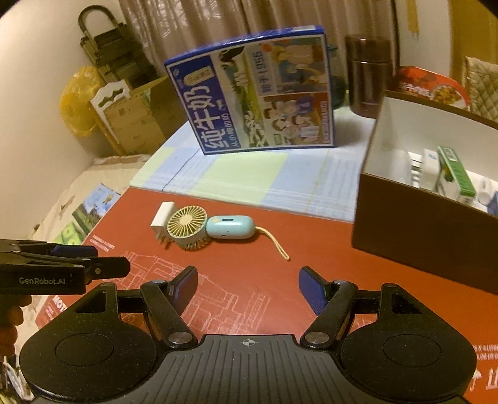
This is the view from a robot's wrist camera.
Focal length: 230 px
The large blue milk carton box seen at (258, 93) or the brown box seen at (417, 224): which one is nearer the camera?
brown box

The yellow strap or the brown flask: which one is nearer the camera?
yellow strap

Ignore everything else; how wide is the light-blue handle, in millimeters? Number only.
32

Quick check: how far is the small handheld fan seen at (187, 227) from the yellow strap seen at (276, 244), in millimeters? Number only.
126

